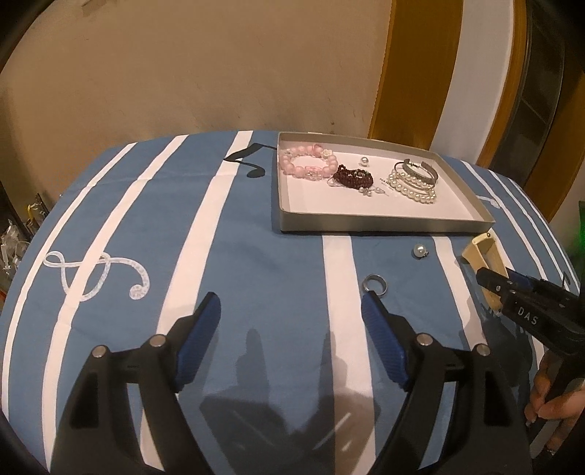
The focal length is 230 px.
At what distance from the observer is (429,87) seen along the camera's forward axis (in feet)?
1.057

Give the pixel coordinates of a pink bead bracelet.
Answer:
(307, 164)

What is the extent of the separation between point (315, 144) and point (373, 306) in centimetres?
28.3

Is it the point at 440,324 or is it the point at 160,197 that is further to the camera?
the point at 160,197

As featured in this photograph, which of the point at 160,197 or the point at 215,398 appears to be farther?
the point at 160,197

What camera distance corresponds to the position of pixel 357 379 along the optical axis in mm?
129

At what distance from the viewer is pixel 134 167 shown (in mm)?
296

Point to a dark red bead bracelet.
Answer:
(354,177)

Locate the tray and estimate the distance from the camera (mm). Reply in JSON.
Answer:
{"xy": [365, 223], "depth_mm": 206}

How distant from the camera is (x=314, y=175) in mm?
278

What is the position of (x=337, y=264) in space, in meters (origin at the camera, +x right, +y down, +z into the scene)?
(0.040, 0.022, 0.194)

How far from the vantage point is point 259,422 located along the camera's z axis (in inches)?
4.16

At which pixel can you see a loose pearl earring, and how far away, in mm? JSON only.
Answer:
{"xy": [420, 250], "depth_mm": 201}

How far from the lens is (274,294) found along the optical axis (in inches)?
6.76

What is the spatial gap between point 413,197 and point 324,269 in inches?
7.02

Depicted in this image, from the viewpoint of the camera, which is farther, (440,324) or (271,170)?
(271,170)

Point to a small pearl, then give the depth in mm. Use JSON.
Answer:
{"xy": [363, 160], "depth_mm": 312}

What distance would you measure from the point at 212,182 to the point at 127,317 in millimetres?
188

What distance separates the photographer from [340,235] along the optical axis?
216 millimetres

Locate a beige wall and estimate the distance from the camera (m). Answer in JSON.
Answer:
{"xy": [182, 73], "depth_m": 0.318}

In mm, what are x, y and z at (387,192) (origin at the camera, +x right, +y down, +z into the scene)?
(128, -62, 275)

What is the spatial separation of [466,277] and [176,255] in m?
0.302

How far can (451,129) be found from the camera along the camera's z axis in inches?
15.73
